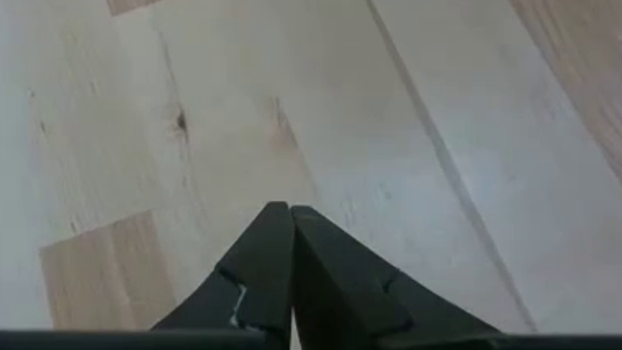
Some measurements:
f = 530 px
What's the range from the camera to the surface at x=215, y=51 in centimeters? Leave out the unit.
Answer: 18.1
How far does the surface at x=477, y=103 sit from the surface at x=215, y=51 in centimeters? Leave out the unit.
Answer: 8.9
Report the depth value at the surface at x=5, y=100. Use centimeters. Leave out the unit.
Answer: 17.3
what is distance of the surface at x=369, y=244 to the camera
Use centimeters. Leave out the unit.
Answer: 16.6
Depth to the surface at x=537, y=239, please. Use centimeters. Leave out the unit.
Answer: 16.9
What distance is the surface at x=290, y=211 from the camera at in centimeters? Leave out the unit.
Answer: 10.3
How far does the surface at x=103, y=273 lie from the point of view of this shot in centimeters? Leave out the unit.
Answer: 16.0
